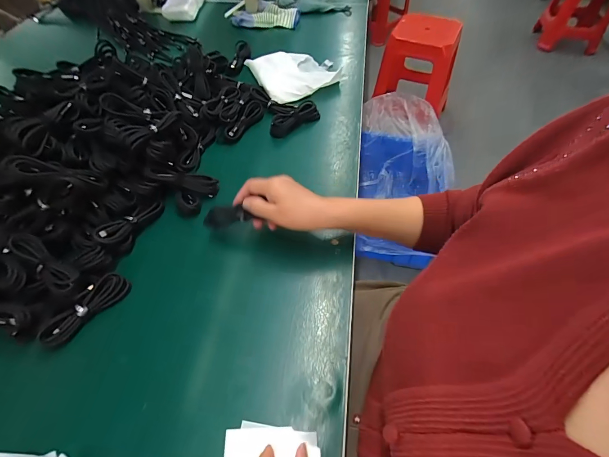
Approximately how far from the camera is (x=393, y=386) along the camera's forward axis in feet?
0.805

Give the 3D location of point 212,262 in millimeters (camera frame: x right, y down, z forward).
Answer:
(-144, 54, 493)

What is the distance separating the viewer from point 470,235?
24.4 centimetres

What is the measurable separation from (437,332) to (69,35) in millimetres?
1221

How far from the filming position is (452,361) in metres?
0.211

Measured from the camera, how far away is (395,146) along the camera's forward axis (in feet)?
4.842

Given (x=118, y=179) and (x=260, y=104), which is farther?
(x=260, y=104)

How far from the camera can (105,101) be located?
19.80 inches

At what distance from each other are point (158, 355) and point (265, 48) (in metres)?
0.875

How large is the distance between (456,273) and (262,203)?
0.798 ft

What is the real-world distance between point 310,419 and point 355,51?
0.857 m

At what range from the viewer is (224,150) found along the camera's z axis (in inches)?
23.86

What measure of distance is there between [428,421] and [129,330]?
42.3 centimetres

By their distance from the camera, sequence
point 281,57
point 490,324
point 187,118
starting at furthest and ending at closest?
point 281,57, point 187,118, point 490,324

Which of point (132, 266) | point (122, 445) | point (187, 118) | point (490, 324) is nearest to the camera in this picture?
point (490, 324)

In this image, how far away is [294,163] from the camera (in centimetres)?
61.0

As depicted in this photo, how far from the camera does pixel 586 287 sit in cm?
16.2

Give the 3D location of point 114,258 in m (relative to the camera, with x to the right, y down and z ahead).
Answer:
(-0.268, 0.042, 0.442)

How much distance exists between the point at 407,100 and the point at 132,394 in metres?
1.554

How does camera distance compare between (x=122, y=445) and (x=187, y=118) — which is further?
(x=187, y=118)

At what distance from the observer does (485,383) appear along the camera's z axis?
0.190 m

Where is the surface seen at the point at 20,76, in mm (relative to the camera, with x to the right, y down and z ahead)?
(-504, -270, 555)

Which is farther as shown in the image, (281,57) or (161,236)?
(281,57)
